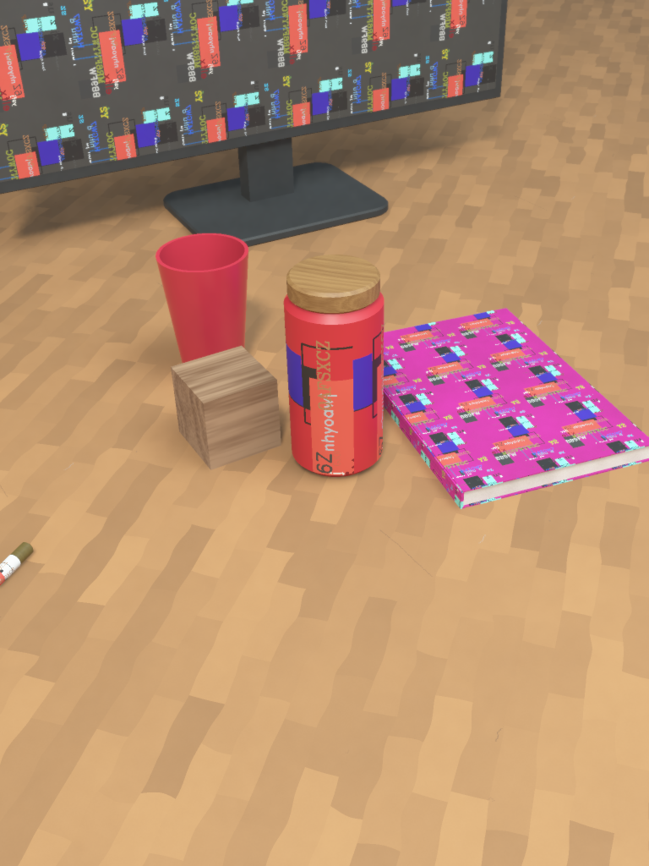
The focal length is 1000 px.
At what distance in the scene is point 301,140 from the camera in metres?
1.32

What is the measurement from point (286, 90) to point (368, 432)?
1.709 ft

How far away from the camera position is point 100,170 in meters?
1.01

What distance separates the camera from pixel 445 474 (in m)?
0.69

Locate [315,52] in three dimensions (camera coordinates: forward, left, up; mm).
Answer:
(1054, 9, 402)

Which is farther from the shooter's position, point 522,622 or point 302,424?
point 302,424

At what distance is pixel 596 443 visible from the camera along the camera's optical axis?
2.340 ft

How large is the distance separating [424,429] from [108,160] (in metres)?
0.48

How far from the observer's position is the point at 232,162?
125.3 centimetres

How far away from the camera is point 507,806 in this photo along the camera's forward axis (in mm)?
491

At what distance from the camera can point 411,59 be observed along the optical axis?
3.648 ft

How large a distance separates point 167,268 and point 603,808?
48.9cm

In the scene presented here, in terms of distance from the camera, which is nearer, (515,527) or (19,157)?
(515,527)

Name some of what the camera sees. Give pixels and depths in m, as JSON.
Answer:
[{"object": "book", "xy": [500, 408], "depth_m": 0.753}, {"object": "cube", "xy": [226, 406], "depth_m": 0.703}]

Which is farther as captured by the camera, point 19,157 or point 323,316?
point 19,157

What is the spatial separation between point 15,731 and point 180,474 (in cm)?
23.5

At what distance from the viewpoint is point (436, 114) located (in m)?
1.39

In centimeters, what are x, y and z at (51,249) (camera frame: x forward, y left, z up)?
(105.0, 28.8, 19.3)
